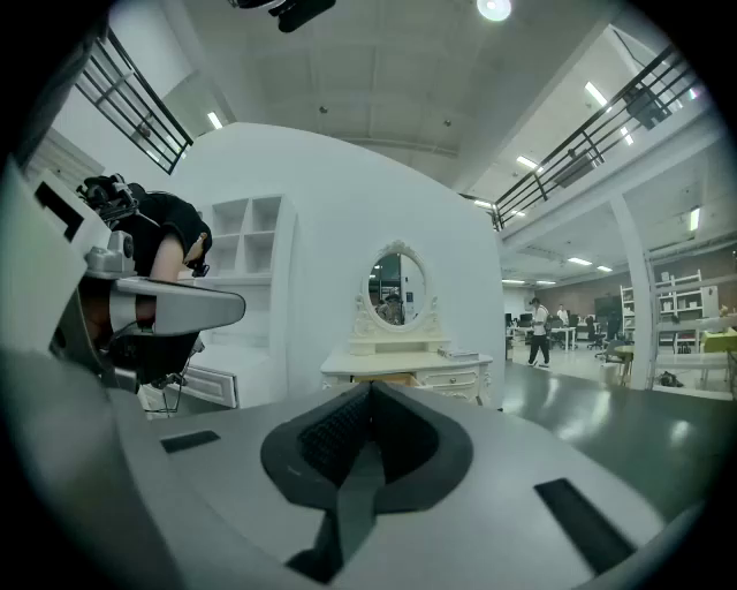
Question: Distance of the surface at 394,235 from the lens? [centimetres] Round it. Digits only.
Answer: 138

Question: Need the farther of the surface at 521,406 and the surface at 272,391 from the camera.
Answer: surface at 521,406

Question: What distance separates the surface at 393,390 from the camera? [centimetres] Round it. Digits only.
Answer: 9

